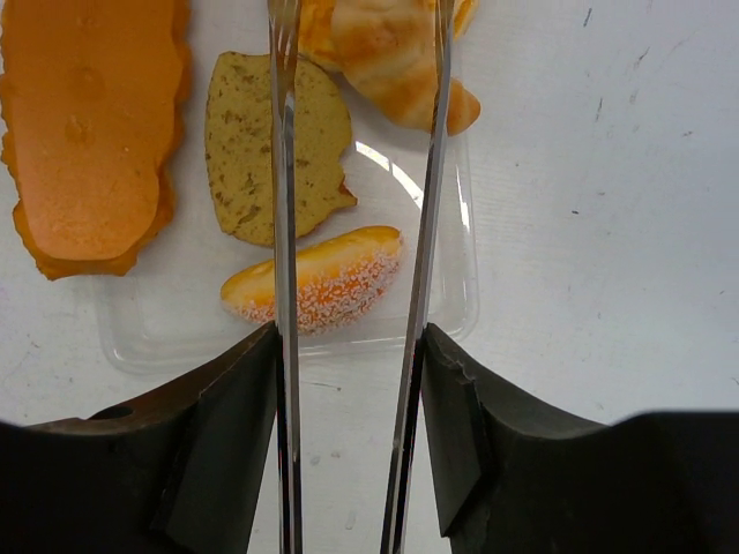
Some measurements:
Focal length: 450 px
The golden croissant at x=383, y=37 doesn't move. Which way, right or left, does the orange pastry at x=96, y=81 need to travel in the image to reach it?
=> right
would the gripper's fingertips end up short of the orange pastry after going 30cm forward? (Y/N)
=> N
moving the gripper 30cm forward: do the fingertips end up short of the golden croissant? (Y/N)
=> N
